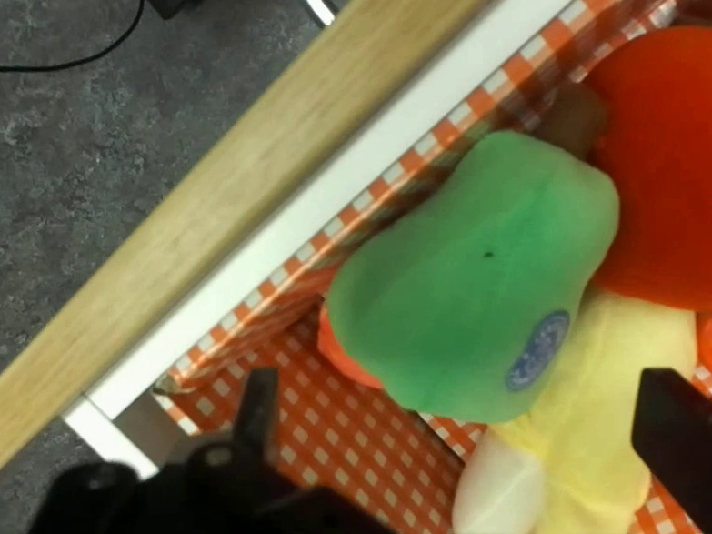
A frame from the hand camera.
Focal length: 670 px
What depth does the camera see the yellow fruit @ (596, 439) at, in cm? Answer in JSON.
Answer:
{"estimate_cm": 22.4}
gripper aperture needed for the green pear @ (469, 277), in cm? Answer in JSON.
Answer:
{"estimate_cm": 5.5}
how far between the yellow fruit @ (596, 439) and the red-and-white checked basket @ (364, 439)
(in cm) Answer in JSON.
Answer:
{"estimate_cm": 8.4}
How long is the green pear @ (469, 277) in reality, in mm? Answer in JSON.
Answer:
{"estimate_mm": 78}
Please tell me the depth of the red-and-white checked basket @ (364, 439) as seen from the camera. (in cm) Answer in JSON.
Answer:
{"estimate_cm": 25.9}
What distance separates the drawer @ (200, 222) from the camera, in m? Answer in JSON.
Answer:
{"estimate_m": 0.154}
